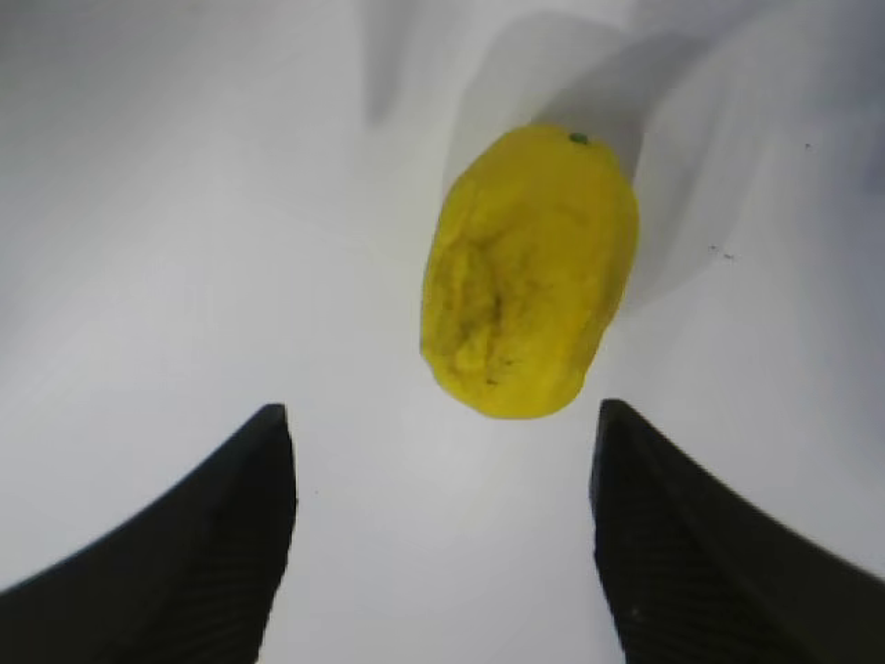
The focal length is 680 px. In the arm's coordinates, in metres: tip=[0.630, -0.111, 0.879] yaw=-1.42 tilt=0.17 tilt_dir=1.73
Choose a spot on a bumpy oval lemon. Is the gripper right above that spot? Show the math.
Bumpy oval lemon: at (533, 249)
Spot straight below the gripper: (464, 346)
Offset right in the image ≈ 0.014 m
Offset up in the image ≈ 0.025 m
Image right, in the arm's axes = (cos(yaw), sin(yaw)) = (cos(-1.42), sin(-1.42)) = (0.150, -0.989)
Image up, in the arm's axes = (-sin(yaw), cos(yaw)) = (0.989, 0.150)
Move = offset right · image right + offset up · image up = 0.014 · (0.150, -0.989) + 0.025 · (0.989, 0.150) = (0.027, -0.010) m
Goal = tip + move = (0.630, -0.111) + (0.027, -0.010) = (0.657, -0.121) m
Length of the move = √(0.027² + (-0.010)²) = 0.029 m
Lined up (within 0.02 m)? 0.029 ≥ 0.02, so no
